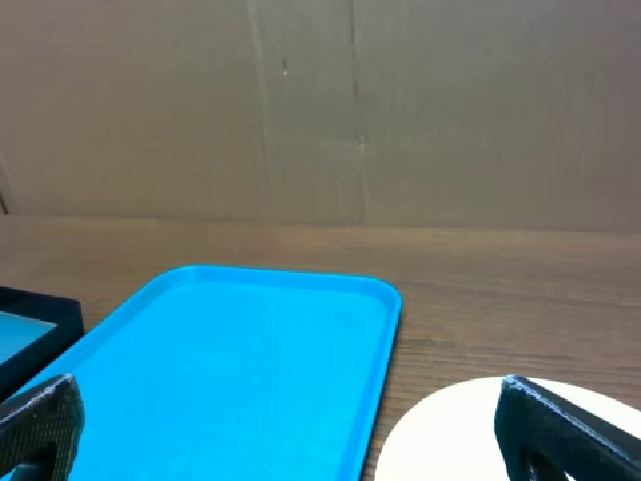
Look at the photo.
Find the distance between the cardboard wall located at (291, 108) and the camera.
Around 608 millimetres.

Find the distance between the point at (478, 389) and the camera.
Around 292 millimetres.

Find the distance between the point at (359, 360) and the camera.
Around 371 millimetres.

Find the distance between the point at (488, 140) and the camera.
Around 546 millimetres.

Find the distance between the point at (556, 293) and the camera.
Around 439 millimetres.

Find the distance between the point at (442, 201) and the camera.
Around 594 millimetres.

